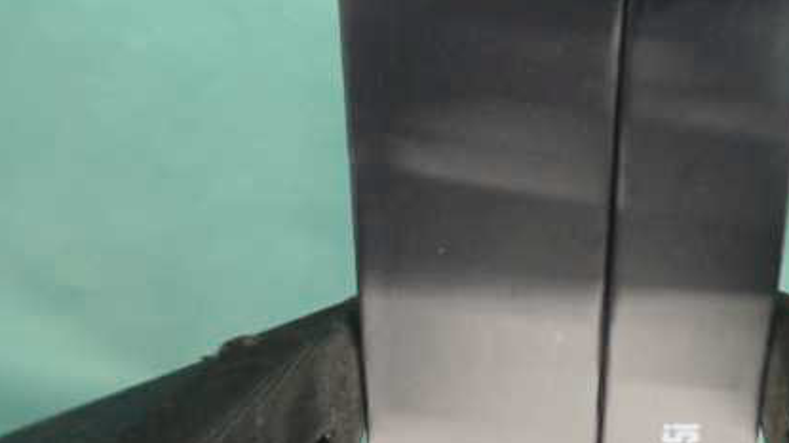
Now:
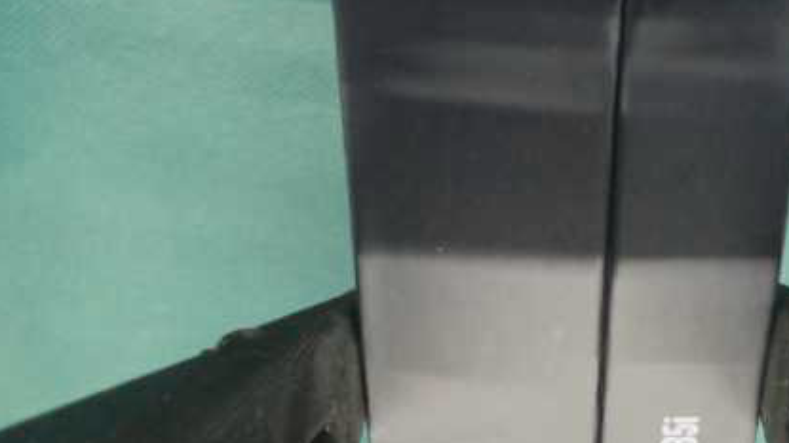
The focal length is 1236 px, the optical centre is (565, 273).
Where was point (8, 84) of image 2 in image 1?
[217, 34]
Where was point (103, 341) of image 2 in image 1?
[254, 204]
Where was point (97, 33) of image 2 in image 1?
[278, 5]
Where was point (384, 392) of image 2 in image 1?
moved
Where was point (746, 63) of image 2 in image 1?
moved
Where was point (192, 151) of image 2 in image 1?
[328, 80]
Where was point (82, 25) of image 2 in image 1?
out of view
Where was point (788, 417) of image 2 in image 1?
on the gripper
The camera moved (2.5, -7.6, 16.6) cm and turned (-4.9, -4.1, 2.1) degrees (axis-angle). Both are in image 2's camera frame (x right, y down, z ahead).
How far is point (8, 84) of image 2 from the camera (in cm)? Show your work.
Same point in image 1: (217, 34)
Lens distortion: small
Corrected for the turn = (217, 34) rotated by (4.9, 4.1, -2.1) degrees = (294, -61)
Disparity in x = 294 - 8 = 286 px
Pixels from centre = 294 - 565 = -271 px
Depth = (focal length * move right - pixels from centre * move ahead) / disparity = (1236 * 2.5 - (-271) * 16.6) / 286 = (3090 - (-4498.6)) / 286 = 7588.6 / 286 = 26.5 cm
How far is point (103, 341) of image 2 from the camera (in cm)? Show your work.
Same point in image 1: (254, 204)
Lens distortion: small
Corrected for the turn = (254, 204) rotated by (4.9, 4.1, -2.1) degrees = (340, 109)
Disparity in x = 340 - 103 = 237 px
Pixels from centre = 340 - 565 = -225 px
Depth = (focal length * move right - pixels from centre * move ahead) / disparity = (1236 * 2.5 - (-225) * 16.6) / 237 = (3090 - (-3735)) / 237 = 6825 / 237 = 28.8 cm
